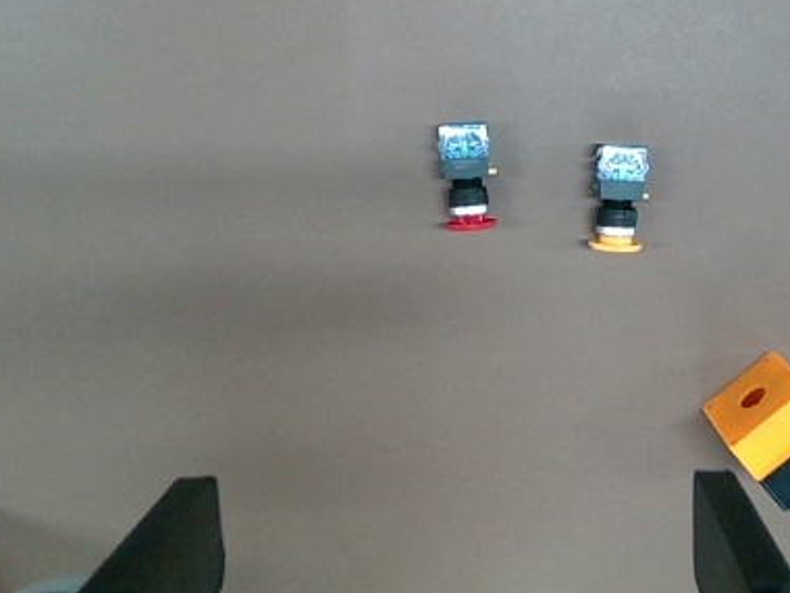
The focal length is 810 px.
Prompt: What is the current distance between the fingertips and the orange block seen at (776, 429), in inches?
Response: Distance is 17.6 in.

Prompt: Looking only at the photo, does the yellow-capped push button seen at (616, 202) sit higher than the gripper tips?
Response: Yes.

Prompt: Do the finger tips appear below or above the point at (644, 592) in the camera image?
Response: The finger tips appear above the point at (644, 592) in the camera image.

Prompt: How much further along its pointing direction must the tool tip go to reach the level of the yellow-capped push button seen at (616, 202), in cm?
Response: Roughly 42.5 cm ahead of the tips.

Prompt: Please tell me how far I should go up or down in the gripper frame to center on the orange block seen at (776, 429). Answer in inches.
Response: Move the gripper 5.8 in down.

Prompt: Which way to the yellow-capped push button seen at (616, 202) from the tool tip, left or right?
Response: My answer: right.

